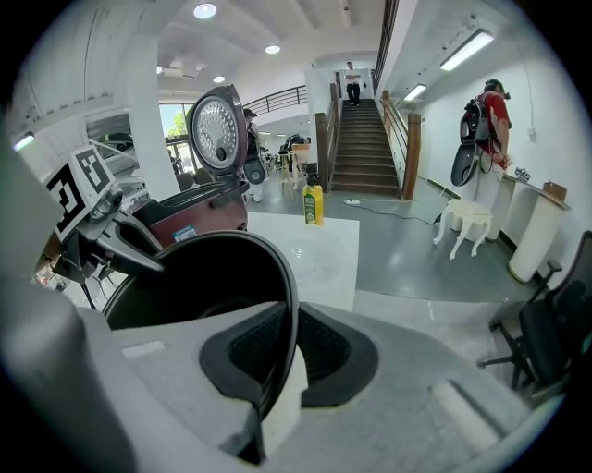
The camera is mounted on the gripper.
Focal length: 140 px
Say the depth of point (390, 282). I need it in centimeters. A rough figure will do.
About 79 centimeters.
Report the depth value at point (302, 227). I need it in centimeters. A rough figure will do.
That's 48 centimeters.
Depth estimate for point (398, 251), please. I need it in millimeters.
It's roughly 1000 millimeters from the lens.
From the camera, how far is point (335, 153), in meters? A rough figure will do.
Maybe 2.69 meters.
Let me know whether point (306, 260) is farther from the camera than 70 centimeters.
no
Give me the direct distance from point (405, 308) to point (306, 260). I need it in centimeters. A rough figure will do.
~74 centimeters
